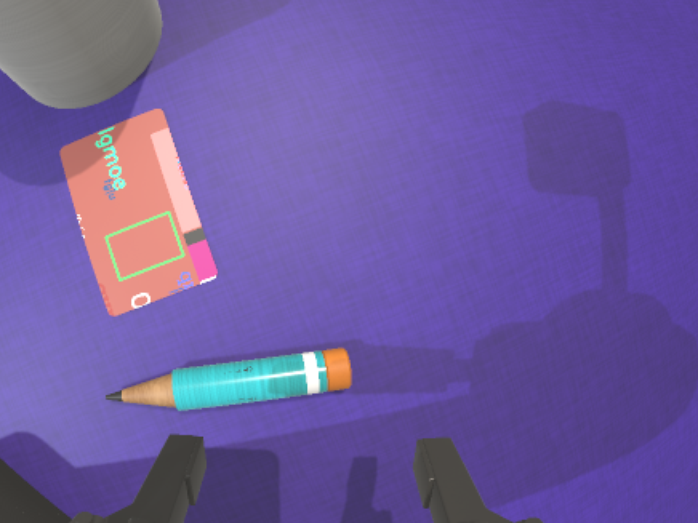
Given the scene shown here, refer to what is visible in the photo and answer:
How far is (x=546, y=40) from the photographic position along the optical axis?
253 millimetres

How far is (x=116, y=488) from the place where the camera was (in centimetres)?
19.1

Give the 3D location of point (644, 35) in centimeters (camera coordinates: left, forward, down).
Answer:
(-21.2, 27.4, -16.4)

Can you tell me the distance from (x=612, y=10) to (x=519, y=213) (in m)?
0.180

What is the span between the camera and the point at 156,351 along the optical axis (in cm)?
20.0

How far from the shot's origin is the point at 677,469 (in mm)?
260

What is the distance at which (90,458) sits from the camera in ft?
0.621

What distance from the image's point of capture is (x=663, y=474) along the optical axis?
256 mm

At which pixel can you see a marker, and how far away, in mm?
(244, 381), 190 mm

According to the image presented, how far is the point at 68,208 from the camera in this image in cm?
19.5

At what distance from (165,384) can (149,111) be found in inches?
4.96

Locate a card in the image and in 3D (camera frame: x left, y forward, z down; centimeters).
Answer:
(136, 213), at (9.5, 20.1, -2.3)

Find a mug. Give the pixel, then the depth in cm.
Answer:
(42, 0), 11.6 cm

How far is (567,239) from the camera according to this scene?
24.6 centimetres

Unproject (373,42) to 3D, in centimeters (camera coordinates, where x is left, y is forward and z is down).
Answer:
(-1.4, 23.0, -11.3)
